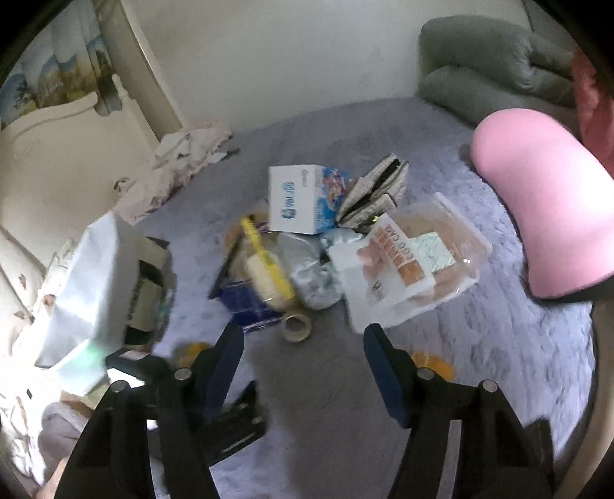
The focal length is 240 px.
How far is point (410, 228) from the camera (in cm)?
23.8
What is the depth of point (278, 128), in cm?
85.7
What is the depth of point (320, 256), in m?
0.272
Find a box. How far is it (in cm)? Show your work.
Position in the image: (306, 194)
Endpoints: (309, 164), (309, 233)
Span in pixels = 233 - 164 = 69 px
Actual span: about 8.0 cm
Distance = focal length * actual span / span in pixels = 240 * 8.0 / 69 = 27.8 cm
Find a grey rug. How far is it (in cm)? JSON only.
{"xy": [331, 442], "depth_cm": 17.3}
